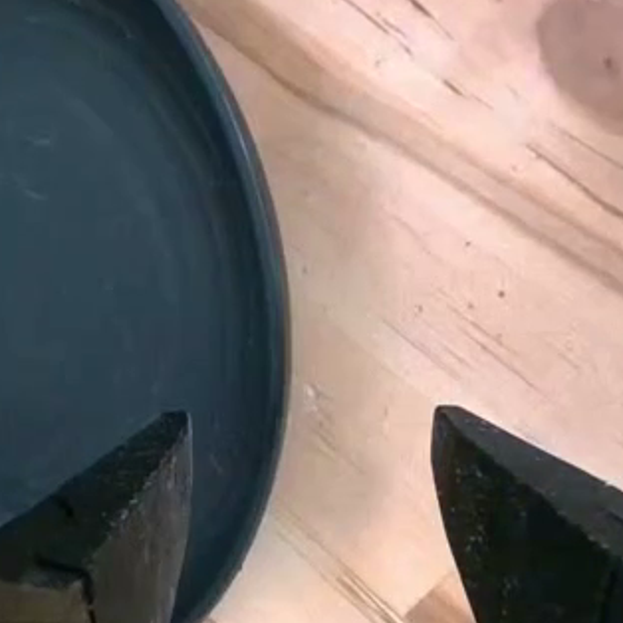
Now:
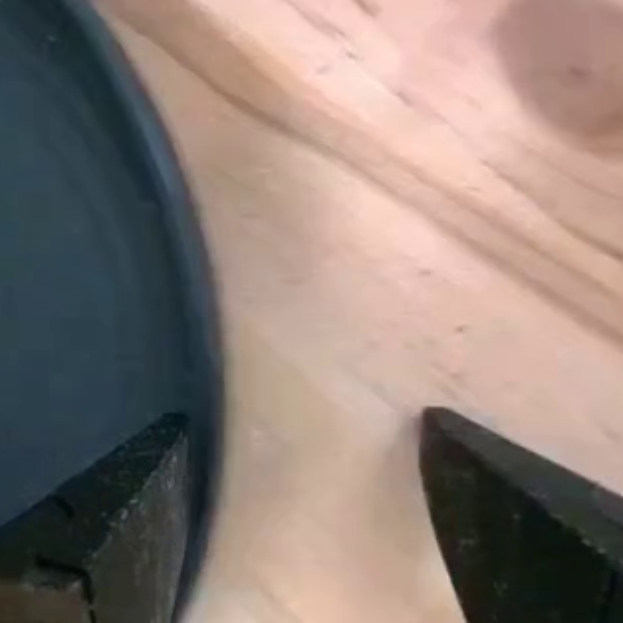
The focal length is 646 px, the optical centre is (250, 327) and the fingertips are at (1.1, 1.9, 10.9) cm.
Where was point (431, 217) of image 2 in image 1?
[474, 194]
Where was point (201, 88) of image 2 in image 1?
[263, 77]
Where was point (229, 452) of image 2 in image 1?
[285, 409]
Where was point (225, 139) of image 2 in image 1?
[283, 123]
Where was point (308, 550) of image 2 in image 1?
[355, 499]
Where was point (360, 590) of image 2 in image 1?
[403, 533]
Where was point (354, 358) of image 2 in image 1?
[401, 320]
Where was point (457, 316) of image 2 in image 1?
[496, 282]
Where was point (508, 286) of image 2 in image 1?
[543, 255]
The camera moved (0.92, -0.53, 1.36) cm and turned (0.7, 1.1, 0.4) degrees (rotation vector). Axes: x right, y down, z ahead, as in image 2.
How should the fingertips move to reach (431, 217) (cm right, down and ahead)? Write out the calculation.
Match in image 1: (474, 194)
Lens distortion: small
Corrected for the turn = (474, 194) rotated by (-0.7, -1.1, -0.4) degrees = (459, 202)
Shift in x = 459 - 431 = 28 px
Pixels from centre = 459 - 250 = 209 px
Depth = (focal length * move right - pixels from centre * move ahead) / shift = (646 * 0.92 - 209 * 1.36) / 28 = (594.32 - 284.24) / 28 = 310.08 / 28 = 11.1 cm
Right of the camera = (x - centre x) * depth / focal length = (431 - 250) * 11.1 / 646 = 3.1 cm
Down from the camera = (y - centre y) * depth / focal length = (217 - 327) * 11.1 / 646 = -1.9 cm
Offset = (right, down, depth) - fingertips = (3.1, -1.9, 11.1) - (1.1, 1.9, 10.9) = (2.0, -3.8, 0.2) cm
If I closed now, would that point be between the fingertips? no
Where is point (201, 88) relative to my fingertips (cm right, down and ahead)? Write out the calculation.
Match in image 1: (263, 77)
Lens distortion: small
Corrected for the turn = (263, 77) rotated by (-0.7, -1.1, -0.4) degrees = (249, 86)
Shift in x = 249 - 201 = 48 px
Pixels from centre = 249 - 250 = -1 px
Depth = (focal length * move right - pixels from centre * move ahead) / shift = (646 * 0.92 - (-1) * 1.36) / 48 = (594.32 - (-1.36)) / 48 = 595.68 / 48 = 12.4 cm
Right of the camera = (x - centre x) * depth / focal length = (201 - 250) * 12.4 / 646 = -0.9 cm
Down from the camera = (y - centre y) * depth / focal length = (88 - 327) * 12.4 / 646 = -4.6 cm
Offset = (right, down, depth) - fingertips = (-0.9, -4.6, 12.4) - (1.1, 1.9, 10.9) = (-2.0, -6.5, 1.5) cm
If I closed now, would that point be between the fingertips? no
